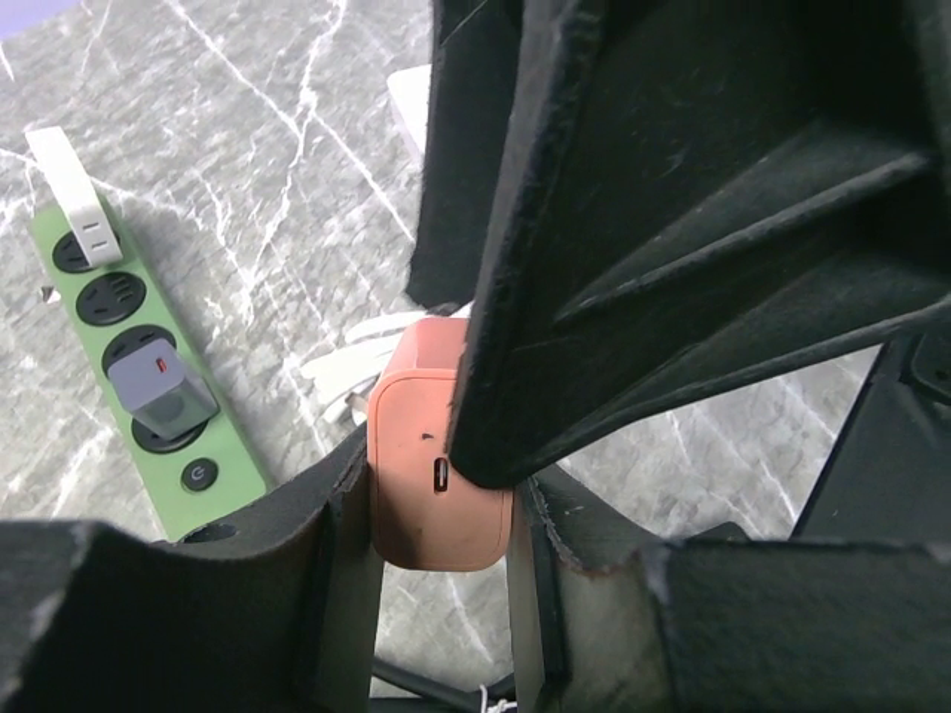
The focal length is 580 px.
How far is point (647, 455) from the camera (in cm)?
29.7
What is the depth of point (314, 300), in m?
0.350
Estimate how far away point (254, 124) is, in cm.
43.7
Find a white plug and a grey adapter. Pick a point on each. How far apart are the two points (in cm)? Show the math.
White plug: pixel (75, 195), depth ≈ 28.0 cm
Grey adapter: pixel (161, 389), depth ≈ 24.5 cm
Offset in the image plane ≈ 11.2 cm
Depth offset = 28.0 − 24.5 = 3.5 cm
Distance = √(offset in the image plane² + depth offset²) = √(11.2² + 3.5²) = 11.7 cm
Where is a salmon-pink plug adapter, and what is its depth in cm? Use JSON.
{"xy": [433, 482], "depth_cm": 11.0}
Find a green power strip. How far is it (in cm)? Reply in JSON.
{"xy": [176, 507], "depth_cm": 25.7}
